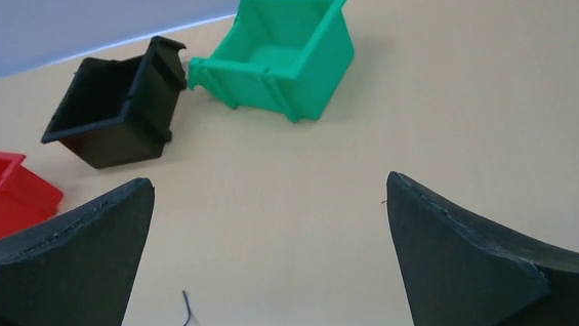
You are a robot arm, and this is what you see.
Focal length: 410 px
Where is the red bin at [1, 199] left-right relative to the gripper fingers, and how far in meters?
left by 0.296 m
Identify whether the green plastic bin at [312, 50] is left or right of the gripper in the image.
right
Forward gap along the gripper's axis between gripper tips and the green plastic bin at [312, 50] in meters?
0.215 m
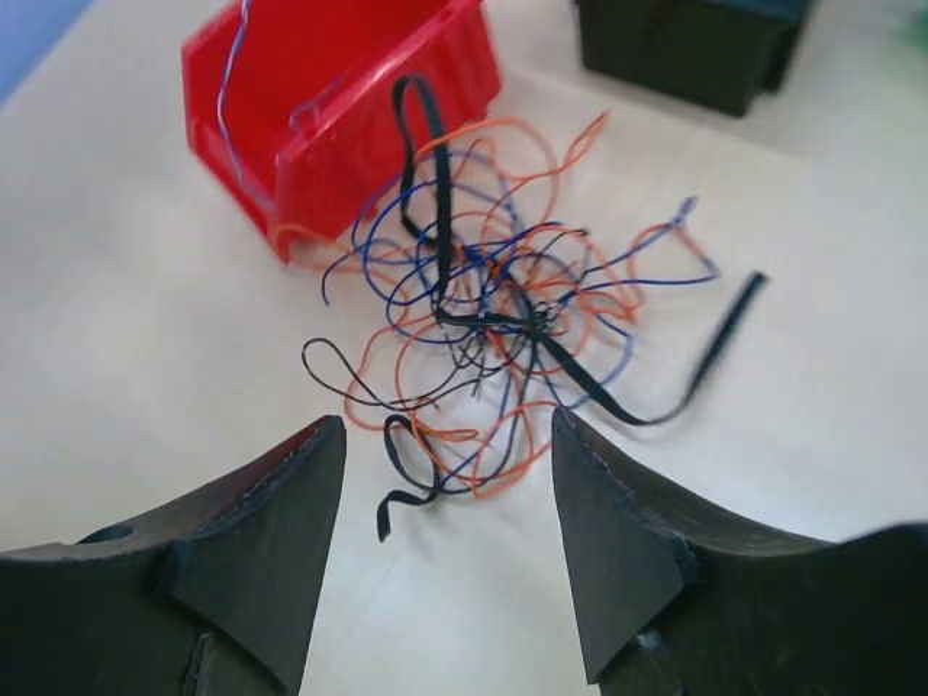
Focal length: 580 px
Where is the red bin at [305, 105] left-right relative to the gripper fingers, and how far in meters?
left by 0.101 m
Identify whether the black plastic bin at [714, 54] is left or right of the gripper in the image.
right
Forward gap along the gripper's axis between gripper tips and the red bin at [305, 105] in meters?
0.289 m
